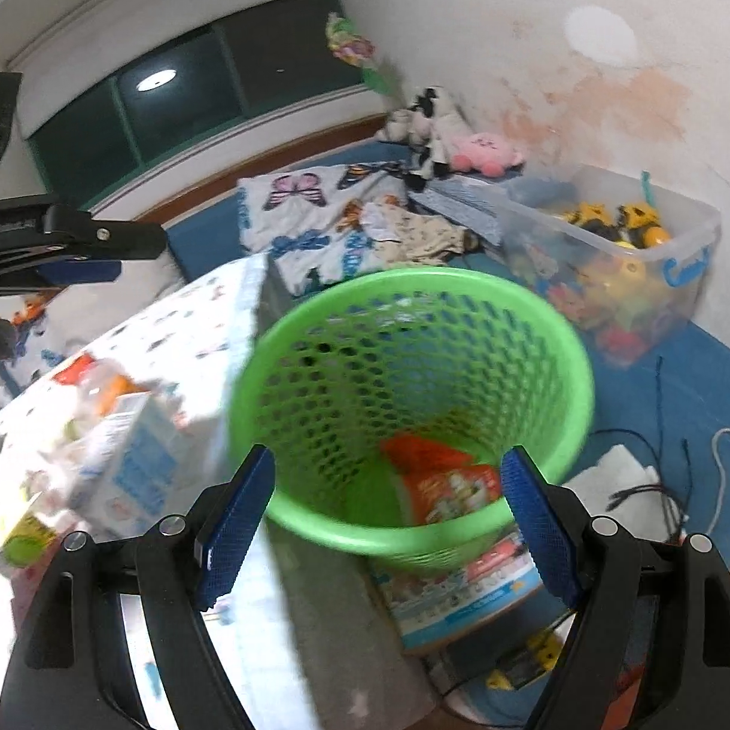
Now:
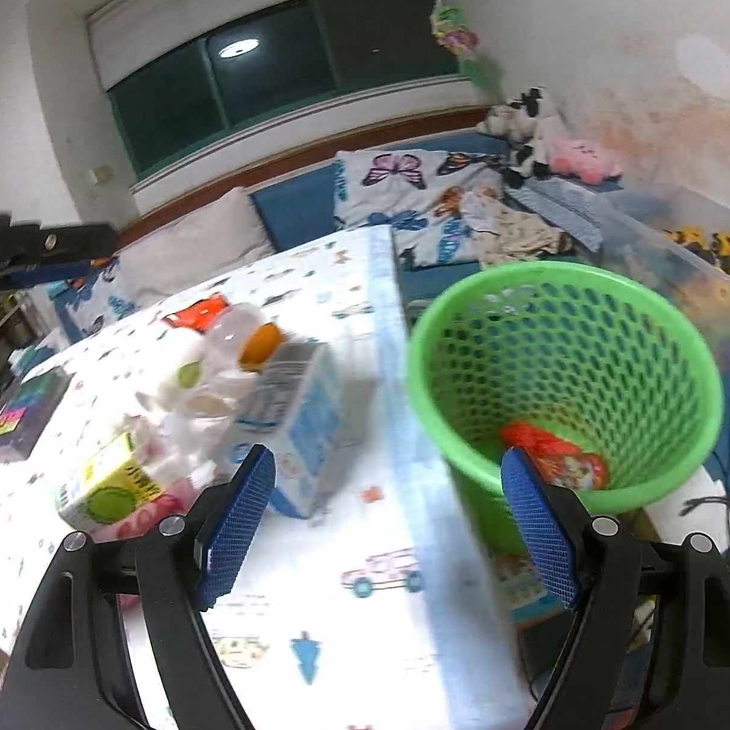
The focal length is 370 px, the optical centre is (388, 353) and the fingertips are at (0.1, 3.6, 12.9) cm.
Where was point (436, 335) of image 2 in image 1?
[270, 367]
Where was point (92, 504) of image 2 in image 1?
[9, 551]
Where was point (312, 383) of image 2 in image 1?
[137, 432]
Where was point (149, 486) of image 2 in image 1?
[49, 533]
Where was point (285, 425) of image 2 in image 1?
[109, 473]
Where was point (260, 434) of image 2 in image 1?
[93, 482]
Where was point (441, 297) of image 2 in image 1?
[277, 326]
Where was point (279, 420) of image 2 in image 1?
[105, 469]
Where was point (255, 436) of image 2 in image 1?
[90, 483]
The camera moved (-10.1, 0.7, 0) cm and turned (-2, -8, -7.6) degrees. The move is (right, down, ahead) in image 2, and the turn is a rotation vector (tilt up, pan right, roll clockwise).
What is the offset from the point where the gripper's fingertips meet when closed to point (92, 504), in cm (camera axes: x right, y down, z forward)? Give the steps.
Same point in image 1: (9, 551)
Lens distortion: too large to triangulate
Depth by eye ≈ 20.7 cm
Right of the camera ≈ -23.9 cm
Down from the camera ≈ 12.2 cm
From the fingertips = (right, down, depth) - fingertips = (-23.9, 12.2, 20.7) - (0.1, 3.6, 12.9) = (-24.0, 8.6, 7.8) cm
Between the fingers? no
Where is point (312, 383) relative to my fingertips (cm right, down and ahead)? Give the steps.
Same point in image 1: (137, 432)
Lens distortion: too large to triangulate
Depth by eye ≈ 23.2 cm
Right of the camera = (x - centre x) * depth / focal length = (312 - 388) * 23.2 / 370 = -4.8 cm
Down from the camera = (y - centre y) * depth / focal length = (383 - 353) * 23.2 / 370 = 1.9 cm
From the fingertips = (right, down, depth) - fingertips = (-4.8, 1.9, 23.2) - (0.1, 3.6, 12.9) = (-4.9, -1.7, 10.3) cm
Between the fingers? no
